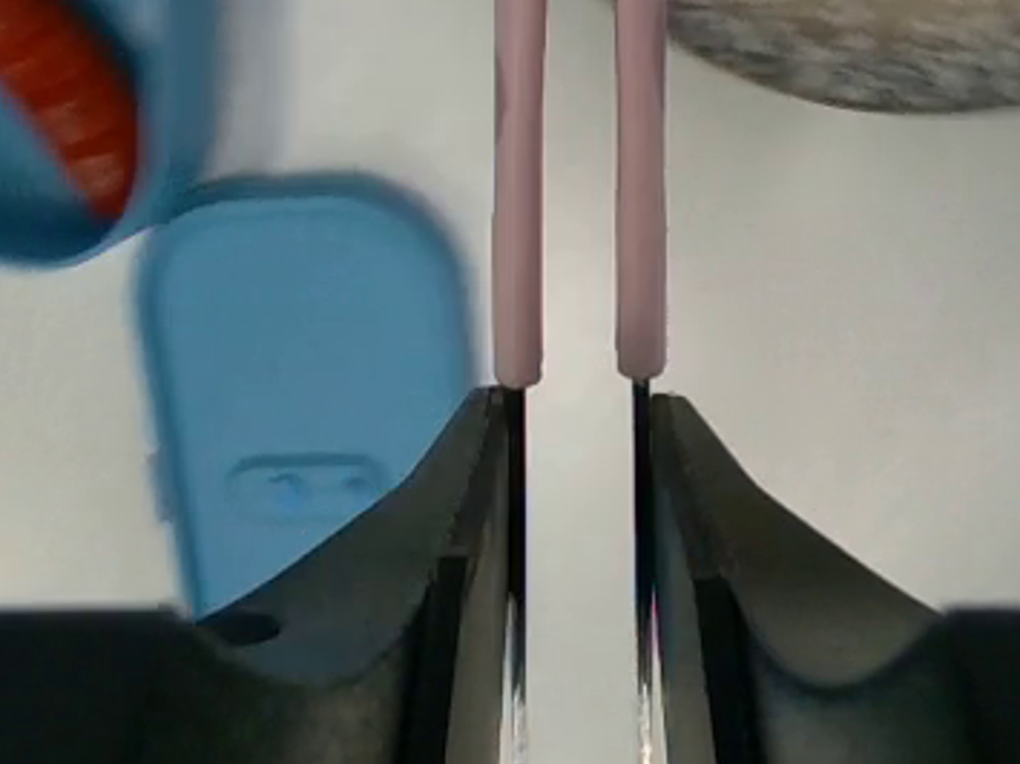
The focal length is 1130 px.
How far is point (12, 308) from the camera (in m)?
0.342
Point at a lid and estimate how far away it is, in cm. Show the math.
Location: (300, 303)
Edge pixels: (154, 406), (468, 373)
Size in pixels = sqrt((468 - 154)^2 + (406 - 373)^2) = 316 px
True size: about 9.6 cm
Depth = focal length * true size / size in pixels = 1130 * 9.6 / 316 = 34.3 cm
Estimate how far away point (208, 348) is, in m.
0.332
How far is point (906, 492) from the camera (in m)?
0.335
